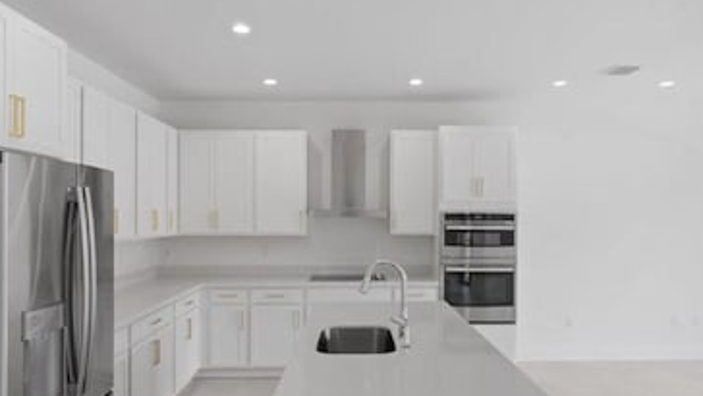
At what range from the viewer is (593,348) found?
5769 millimetres

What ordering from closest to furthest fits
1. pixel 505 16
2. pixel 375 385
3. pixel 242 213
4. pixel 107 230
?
pixel 375 385, pixel 107 230, pixel 505 16, pixel 242 213

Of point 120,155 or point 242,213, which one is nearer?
point 120,155

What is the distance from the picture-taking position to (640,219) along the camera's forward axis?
19.4 ft

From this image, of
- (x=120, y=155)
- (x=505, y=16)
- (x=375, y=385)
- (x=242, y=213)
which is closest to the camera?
(x=375, y=385)

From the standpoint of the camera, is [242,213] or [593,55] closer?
[593,55]

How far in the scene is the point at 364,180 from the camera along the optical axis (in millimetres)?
5560

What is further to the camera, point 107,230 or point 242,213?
point 242,213

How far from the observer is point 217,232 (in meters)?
5.42

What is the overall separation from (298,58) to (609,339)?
4272mm

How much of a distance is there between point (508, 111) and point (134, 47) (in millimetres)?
3642

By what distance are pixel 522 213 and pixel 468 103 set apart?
4.21ft

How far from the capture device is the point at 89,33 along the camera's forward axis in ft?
12.4

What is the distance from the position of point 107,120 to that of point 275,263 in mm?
2378

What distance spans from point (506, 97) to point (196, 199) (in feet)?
10.6

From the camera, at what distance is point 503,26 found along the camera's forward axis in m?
3.60

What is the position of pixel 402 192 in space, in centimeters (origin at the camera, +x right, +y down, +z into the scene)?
(50, -4, 545)

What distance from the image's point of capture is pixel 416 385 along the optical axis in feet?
6.08

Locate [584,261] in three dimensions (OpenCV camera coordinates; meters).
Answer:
(2.47, 0.69, 5.87)

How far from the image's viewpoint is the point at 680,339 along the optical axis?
19.0ft

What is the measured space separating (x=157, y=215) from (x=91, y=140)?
128 centimetres

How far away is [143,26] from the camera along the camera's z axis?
3625mm

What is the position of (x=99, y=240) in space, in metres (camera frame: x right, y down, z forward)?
(-1.10, 0.19, 2.47)
